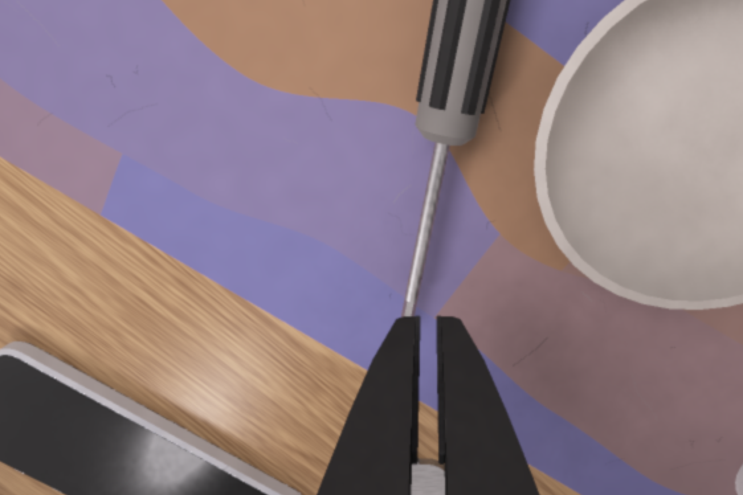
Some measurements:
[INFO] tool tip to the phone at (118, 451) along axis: 0.028 metres.
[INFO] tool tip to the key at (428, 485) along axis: 0.018 metres.
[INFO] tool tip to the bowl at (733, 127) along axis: 0.057 metres.
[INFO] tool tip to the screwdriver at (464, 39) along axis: 0.056 metres.
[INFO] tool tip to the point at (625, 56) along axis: 0.062 metres.
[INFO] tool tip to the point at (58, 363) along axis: 0.048 metres.
